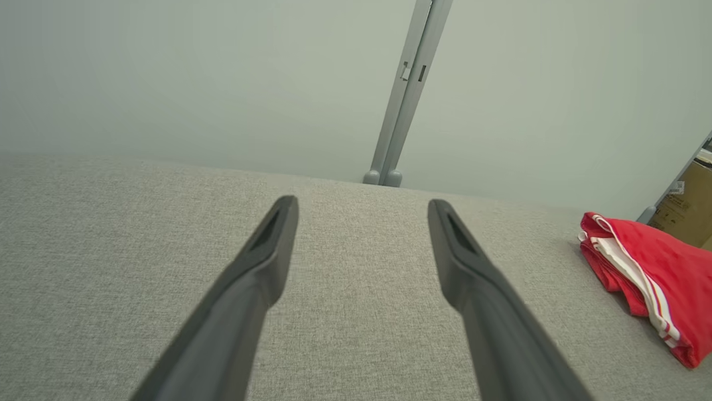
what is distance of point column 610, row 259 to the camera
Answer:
I'd say 0.364 m.
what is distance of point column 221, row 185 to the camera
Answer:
I'd say 0.356 m.
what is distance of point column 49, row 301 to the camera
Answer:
I'd say 0.207 m.
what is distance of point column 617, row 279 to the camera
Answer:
I'd say 0.354 m.
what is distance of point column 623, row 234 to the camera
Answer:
I'd say 0.372 m.
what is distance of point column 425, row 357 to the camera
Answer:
I'd say 0.242 m.
